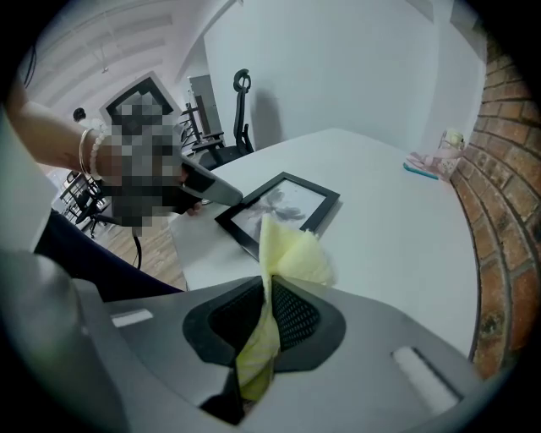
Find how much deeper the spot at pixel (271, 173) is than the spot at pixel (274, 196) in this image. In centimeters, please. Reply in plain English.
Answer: Something like 6.4cm.
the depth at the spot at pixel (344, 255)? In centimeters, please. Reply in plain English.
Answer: That's 12.8cm.
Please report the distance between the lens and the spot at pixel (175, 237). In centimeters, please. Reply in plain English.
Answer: Estimated at 16.8cm.
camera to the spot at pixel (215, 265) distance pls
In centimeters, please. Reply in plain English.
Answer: The depth is 13.6cm.
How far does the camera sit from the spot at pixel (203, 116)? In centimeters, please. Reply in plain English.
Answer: It's about 239.6cm away.
